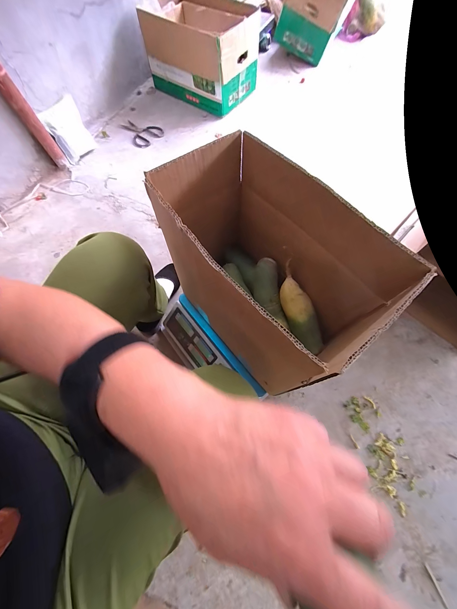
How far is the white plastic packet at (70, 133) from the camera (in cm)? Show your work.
Edge pixels: (53, 105), (87, 154)
Actual size ≈ 26.7 cm
Apparent size = √((87 − 53)² + (154 − 105)²) = 60 px
Focal length ≈ 240 px
Depth = focal length × actual size / apparent size = 240 × 26.7 / 60 = 106.8 cm
